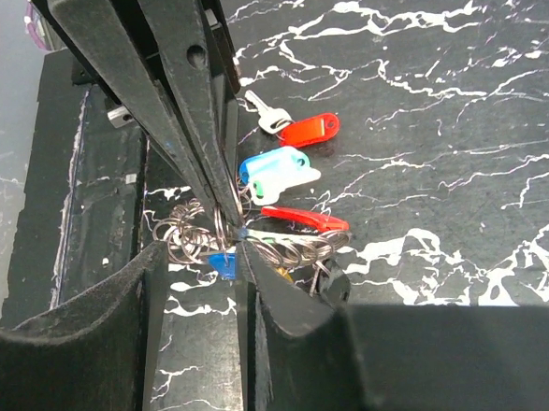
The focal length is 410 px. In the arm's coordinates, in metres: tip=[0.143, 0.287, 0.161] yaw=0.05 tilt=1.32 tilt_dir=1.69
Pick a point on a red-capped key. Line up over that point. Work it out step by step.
Red-capped key: at (309, 132)
Going straight down, the gripper lands at: (269, 313)
Gap right in the picture ≈ 0.041 m
Gap up in the picture ≈ 0.127 m
Picture right, in the arm's axes = (cos(yaw), sin(yaw)) = (cos(0.05), sin(0.05)) = (0.999, 0.050)
Picture up, in the arm's axes = (-sin(yaw), cos(yaw)) = (-0.050, 0.999)
Move = gap right · picture right + gap up · picture up = 0.041 · (0.999, 0.050) + 0.127 · (-0.050, 0.999) = (0.035, 0.129) m
New position = tip + move = (0.143, 0.287) + (0.035, 0.129) = (0.178, 0.416) m
Length of the move = √(0.035² + 0.129²) = 0.134 m
Lined up before moving (within 0.02 m)? 0.134 ≥ 0.02, so no
